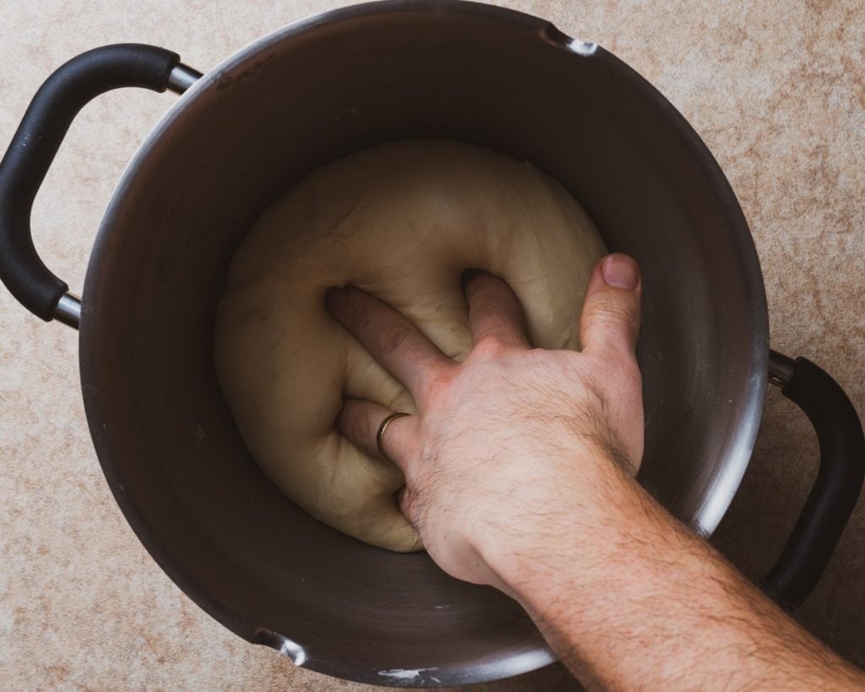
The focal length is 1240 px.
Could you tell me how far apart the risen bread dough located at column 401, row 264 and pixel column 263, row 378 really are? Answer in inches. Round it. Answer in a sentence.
Pixel column 263, row 378 lies at a distance from the risen bread dough located at column 401, row 264 of about 3 inches.
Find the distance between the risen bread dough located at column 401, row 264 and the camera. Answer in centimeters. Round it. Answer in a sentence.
Relative to the camera, the risen bread dough located at column 401, row 264 sits at a depth of 56 centimeters.
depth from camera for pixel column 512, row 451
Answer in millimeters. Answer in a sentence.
Pixel column 512, row 451 sits 445 millimeters from the camera.
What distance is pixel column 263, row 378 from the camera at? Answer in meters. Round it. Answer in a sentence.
The distance from the camera to pixel column 263, row 378 is 0.55 meters.
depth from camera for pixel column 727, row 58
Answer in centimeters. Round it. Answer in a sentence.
In this image, the depth of pixel column 727, row 58 is roughly 63 centimeters.
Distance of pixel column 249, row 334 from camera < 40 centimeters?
No
